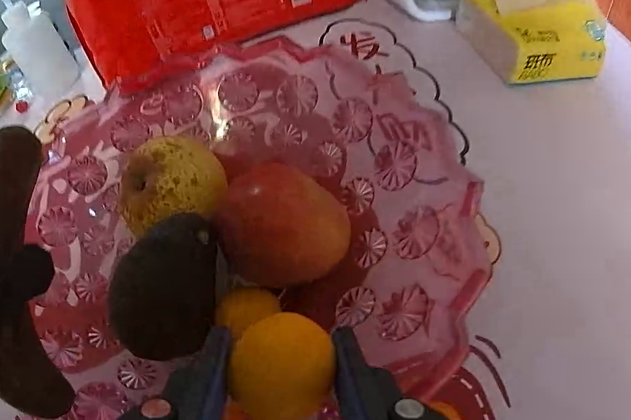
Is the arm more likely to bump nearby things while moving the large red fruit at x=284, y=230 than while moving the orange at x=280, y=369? Yes.
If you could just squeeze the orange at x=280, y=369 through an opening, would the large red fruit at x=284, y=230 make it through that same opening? No.
